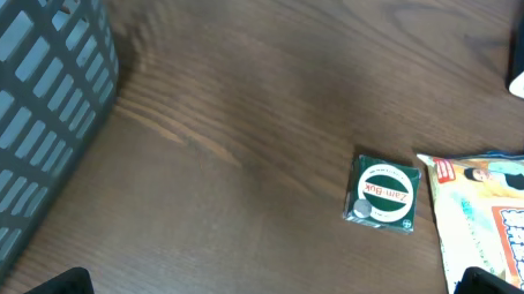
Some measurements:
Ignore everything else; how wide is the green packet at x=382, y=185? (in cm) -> 6.3 cm
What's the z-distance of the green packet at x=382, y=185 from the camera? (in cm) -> 35.8 cm
